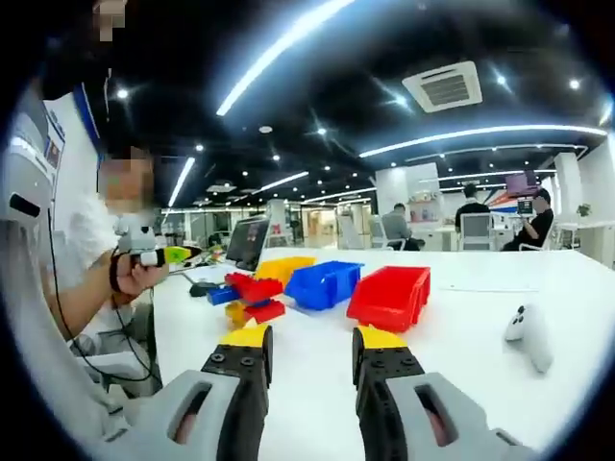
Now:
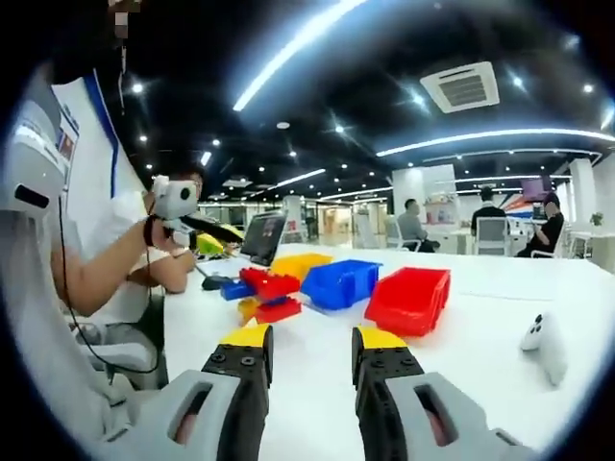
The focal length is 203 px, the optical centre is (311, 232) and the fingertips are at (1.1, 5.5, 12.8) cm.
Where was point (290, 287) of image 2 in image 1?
[274, 290]
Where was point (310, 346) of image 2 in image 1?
[297, 346]
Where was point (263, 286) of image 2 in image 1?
[248, 290]
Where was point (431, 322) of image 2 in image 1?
[412, 318]
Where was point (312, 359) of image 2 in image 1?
[298, 358]
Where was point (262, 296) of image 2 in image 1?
[247, 299]
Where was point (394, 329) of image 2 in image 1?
[383, 328]
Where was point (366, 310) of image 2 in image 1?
[348, 309]
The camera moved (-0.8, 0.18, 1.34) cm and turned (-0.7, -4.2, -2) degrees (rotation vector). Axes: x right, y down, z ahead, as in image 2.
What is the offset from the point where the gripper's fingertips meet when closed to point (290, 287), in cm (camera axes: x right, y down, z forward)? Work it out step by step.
In image 1: (274, 290)
Lens distortion: small
Corrected for the turn = (274, 290) rotated by (0.7, 4.2, 2) degrees = (287, 286)
Parallax in x = 287 - 290 = -3 px, too small to triangulate
Depth by eye ≈ 30.4 cm
Right of the camera ≈ -3.3 cm
Down from the camera ≈ 8.5 cm
Offset = (right, down, depth) - fingertips = (-3.3, 8.5, 30.4) - (1.1, 5.5, 12.8) = (-4.4, 3.0, 17.6) cm
Between the fingers? no
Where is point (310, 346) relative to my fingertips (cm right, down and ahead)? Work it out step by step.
In image 1: (297, 346)
Lens distortion: too large to triangulate
Depth by eye ≈ 27.0 cm
Right of the camera ≈ -0.2 cm
Down from the camera ≈ 17.0 cm
Offset = (right, down, depth) - fingertips = (-0.2, 17.0, 27.0) - (1.1, 5.5, 12.8) = (-1.3, 11.5, 14.2) cm
Between the fingers? no
